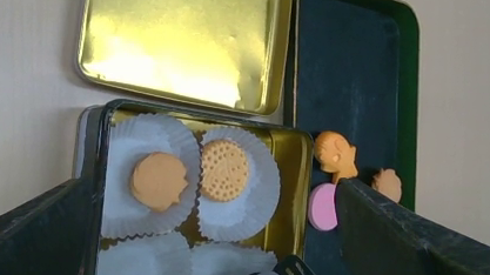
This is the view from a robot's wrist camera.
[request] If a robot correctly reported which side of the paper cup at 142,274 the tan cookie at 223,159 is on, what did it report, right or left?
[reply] right
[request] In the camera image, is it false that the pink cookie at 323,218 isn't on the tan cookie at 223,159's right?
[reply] yes
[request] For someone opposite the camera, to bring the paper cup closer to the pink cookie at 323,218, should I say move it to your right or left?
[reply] left
